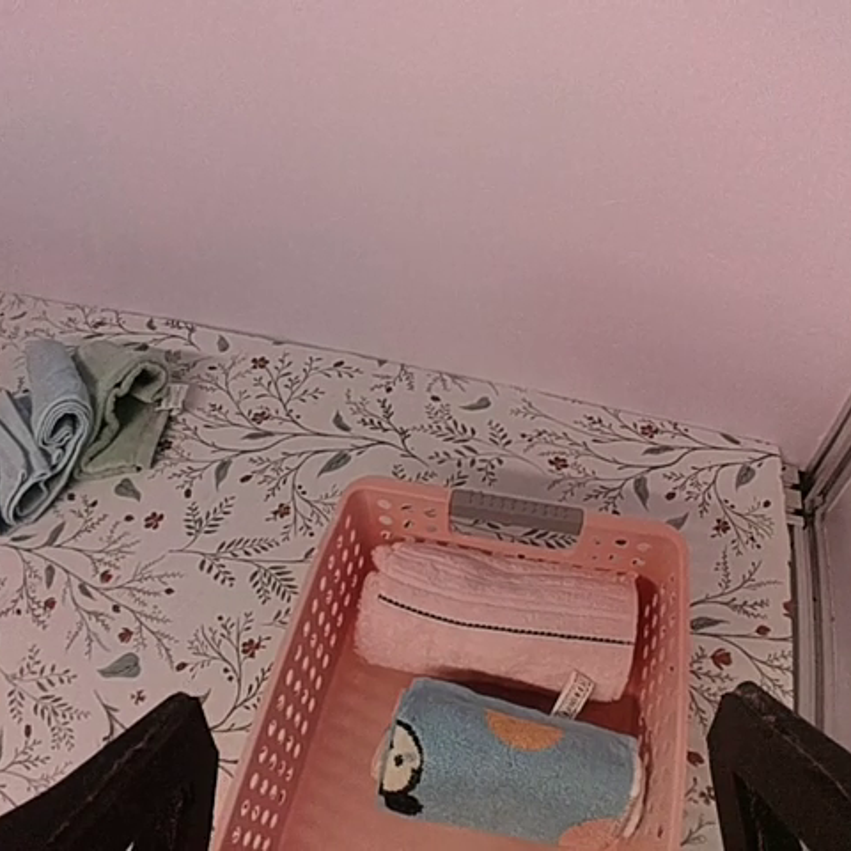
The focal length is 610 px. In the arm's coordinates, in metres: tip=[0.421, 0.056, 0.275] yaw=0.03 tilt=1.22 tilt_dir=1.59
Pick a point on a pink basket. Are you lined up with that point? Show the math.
Pink basket: pixel (304, 793)
Spot straight below the gripper: (456, 848)
Error right in the image ≈ -0.088 m
Error up in the image ≈ 0.030 m
Image right, in the arm's axes = (cos(yaw), sin(yaw)) = (cos(0.03), sin(0.03)) = (1.000, 0.030)
Image up, in the arm's axes = (-sin(yaw), cos(yaw)) = (-0.030, 1.000)
Move = error right × image right + error up × image up = -0.088 × (1.000, 0.030) + 0.030 × (-0.030, 1.000) = (-0.089, 0.027) m
New position = tip + move = (0.421, 0.056) + (-0.089, 0.027) = (0.332, 0.083) m
Distance to move = √((-0.089)² + 0.027²) = 0.093 m
Lined up (within 0.02 m)? 0.093 ≥ 0.02, so no
